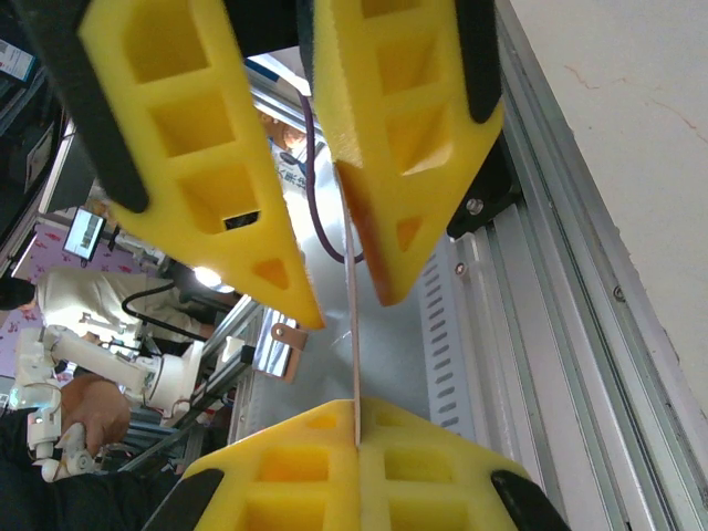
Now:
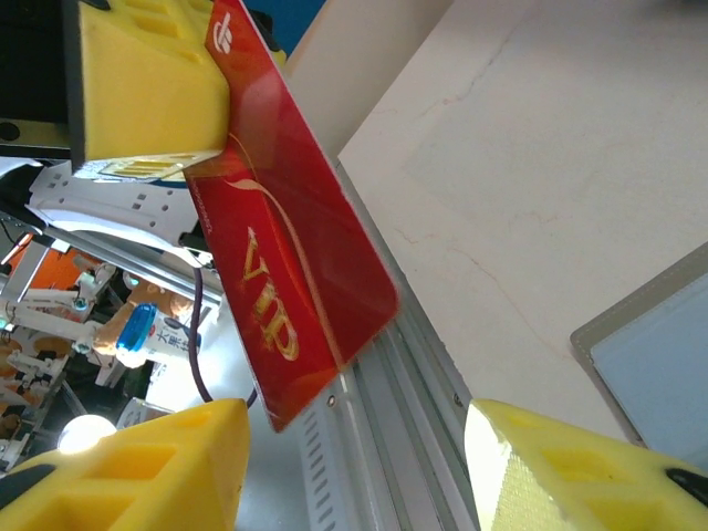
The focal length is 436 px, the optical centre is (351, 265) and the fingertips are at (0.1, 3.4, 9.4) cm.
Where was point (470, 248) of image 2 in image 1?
[685, 103]
